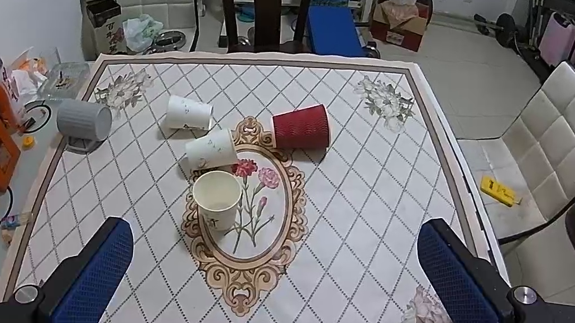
If a bug swapped left and right in a detector, which object would it wrongly call the right one, the white cup near <211, 149> or the red cup near <301, 126>? Answer: The white cup
Suppose the white cup near <211, 149> slid a tiny bit right within the picture. Would its on-screen distance from the red cup near <301, 126> grow? Answer: No
Is a small rightward camera yaw a good way to centre the grey cup near <85, 121>? Answer: No
